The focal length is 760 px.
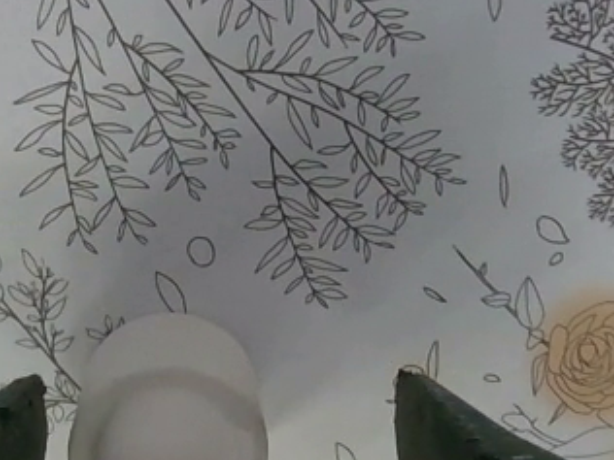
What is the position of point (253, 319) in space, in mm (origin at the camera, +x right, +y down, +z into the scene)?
(-11, 19, 161)

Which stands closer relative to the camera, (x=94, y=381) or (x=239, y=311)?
(x=94, y=381)

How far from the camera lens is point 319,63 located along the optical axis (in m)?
0.152

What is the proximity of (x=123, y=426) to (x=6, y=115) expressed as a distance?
0.065 meters

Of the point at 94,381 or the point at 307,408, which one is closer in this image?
the point at 94,381

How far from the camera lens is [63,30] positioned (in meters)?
0.143

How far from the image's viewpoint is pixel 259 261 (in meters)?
0.159

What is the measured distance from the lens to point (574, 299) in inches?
6.79

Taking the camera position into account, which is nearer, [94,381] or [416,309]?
[94,381]

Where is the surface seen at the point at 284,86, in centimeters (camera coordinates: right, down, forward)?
(-0.5, -2.8, 15.2)

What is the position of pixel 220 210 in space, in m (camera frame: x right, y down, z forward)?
(-0.018, -0.004, 0.155)

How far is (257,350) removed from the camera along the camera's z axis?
0.534ft

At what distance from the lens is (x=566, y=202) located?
0.167 metres

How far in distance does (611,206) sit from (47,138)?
11.8 centimetres

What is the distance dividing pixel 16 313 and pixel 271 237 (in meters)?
0.055

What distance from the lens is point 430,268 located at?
0.165 m

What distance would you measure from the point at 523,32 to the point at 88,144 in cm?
8.8

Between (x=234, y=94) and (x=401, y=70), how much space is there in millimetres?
33

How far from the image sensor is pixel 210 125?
15.1 cm

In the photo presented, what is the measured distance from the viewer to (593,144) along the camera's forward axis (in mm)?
165

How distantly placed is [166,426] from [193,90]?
6.5 centimetres
